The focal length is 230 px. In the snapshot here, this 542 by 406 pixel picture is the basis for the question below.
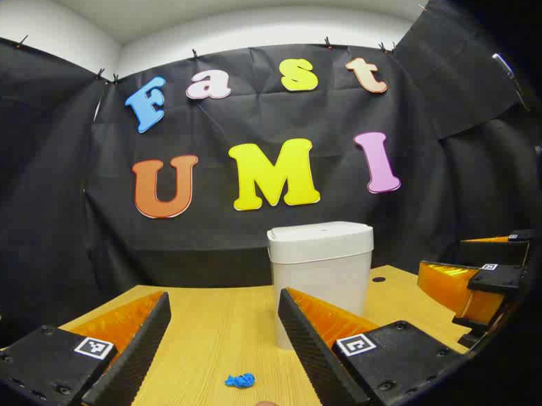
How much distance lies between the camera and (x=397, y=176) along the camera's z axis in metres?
0.86

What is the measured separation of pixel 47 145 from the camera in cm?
51.8

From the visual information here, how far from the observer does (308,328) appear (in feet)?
0.31

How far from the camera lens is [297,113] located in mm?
892

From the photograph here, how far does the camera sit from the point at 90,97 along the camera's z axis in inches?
28.69

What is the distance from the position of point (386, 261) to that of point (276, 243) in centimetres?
73.8

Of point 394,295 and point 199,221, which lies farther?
point 199,221

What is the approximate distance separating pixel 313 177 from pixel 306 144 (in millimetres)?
156

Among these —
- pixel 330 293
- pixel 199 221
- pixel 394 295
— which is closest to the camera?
pixel 330 293

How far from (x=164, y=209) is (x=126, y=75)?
100.0 cm

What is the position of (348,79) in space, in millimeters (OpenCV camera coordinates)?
(424, -685, 908)

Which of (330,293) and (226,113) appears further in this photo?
(226,113)

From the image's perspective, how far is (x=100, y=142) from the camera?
0.75m

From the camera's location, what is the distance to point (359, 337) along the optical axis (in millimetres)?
74

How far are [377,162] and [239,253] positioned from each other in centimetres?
69.3

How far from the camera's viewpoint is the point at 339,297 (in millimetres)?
343

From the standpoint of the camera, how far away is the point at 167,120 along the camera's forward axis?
0.82m

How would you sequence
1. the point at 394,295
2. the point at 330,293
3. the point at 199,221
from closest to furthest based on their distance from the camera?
the point at 330,293
the point at 394,295
the point at 199,221

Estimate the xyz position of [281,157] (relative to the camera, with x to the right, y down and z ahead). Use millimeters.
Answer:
(43, -199, 842)

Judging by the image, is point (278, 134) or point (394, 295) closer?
point (394, 295)

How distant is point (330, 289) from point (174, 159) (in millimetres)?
768

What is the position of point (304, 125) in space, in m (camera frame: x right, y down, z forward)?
(0.150, -0.363, 0.879)

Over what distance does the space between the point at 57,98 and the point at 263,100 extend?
972 mm
